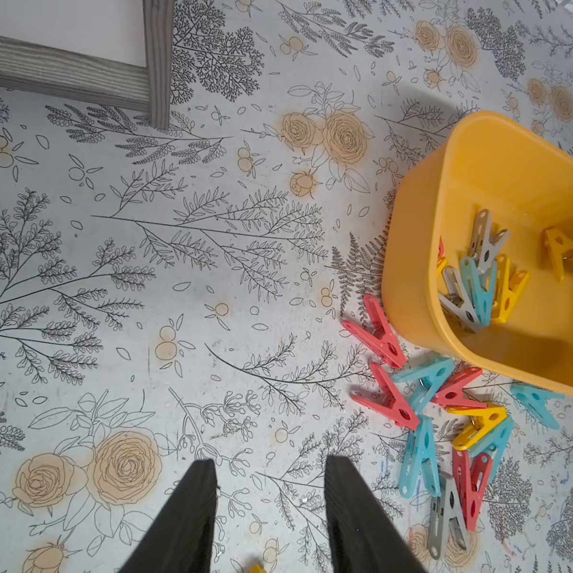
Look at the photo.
<question>If you rotated this photo by 180 degrees, would the teal clothespin near <418, 464> be the lower of the two, compared with the yellow clothespin near <510, 287>?</question>
<answer>no</answer>
<question>Rotate the picture so its right edge becomes the top. Is the teal clothespin near <418, 464> now below or above the yellow clothespin near <510, 287>?</question>
<answer>below</answer>
<question>Using column numbers that increase to the right, is the column of the yellow clothespin near <510, 287> the bigger number compared with the red clothespin near <380, 343>?</question>
<answer>yes</answer>
<question>From the camera's view, which way would the teal clothespin near <418, 464> have to be slid to move it away from the gripper, right or left?</question>
<answer>right</answer>
<question>To place a caption next to the red clothespin near <380, 343> inside the gap between the red clothespin near <380, 343> and the gripper, should it sit to the left or right of the red clothespin near <380, 343>?</question>
<answer>left</answer>
